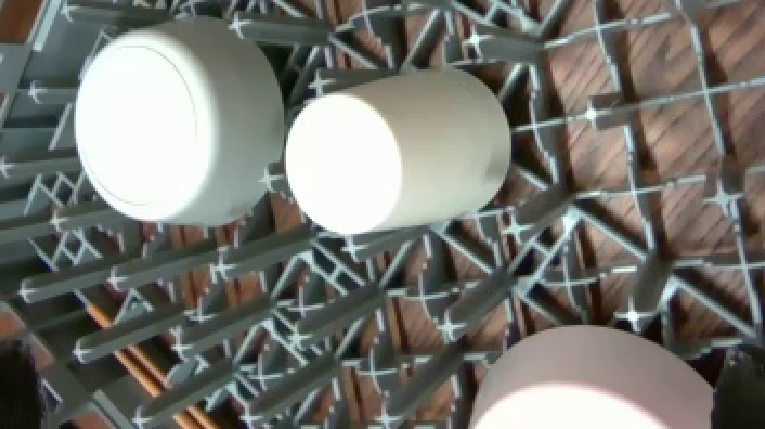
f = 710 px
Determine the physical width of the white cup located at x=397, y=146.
approx. 6.0 centimeters
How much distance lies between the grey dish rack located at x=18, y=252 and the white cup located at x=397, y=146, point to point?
approx. 36.0 centimeters
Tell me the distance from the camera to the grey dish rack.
approx. 50.0 centimeters
